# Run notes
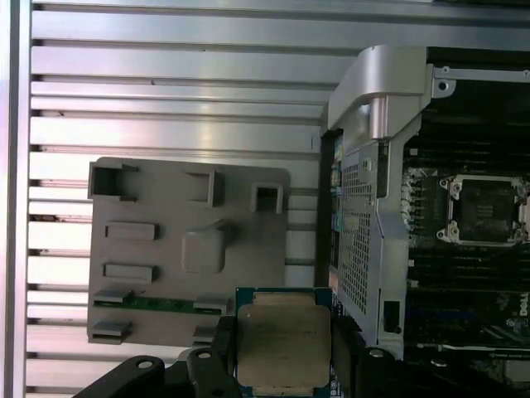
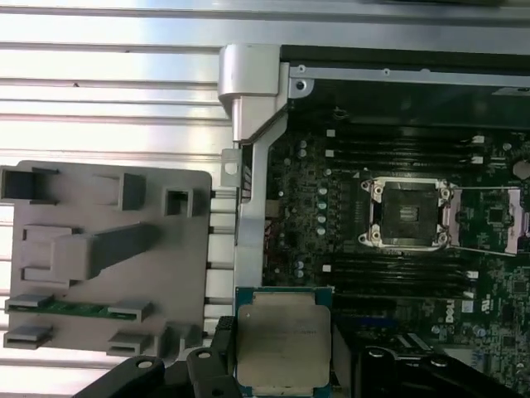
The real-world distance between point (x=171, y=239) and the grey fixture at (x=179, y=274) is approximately 3.8 cm.
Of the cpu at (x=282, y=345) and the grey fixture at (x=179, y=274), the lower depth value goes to the cpu.
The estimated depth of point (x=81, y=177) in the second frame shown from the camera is 35.9 cm.
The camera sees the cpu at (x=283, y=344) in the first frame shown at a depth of 15.0 cm.
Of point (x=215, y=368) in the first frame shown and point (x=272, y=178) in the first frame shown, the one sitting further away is point (x=272, y=178) in the first frame shown.
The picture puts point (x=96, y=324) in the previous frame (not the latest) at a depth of 35.6 cm.
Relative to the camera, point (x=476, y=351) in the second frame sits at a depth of 34.6 cm.
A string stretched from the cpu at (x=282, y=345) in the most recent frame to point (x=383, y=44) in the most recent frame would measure 33.9 cm.
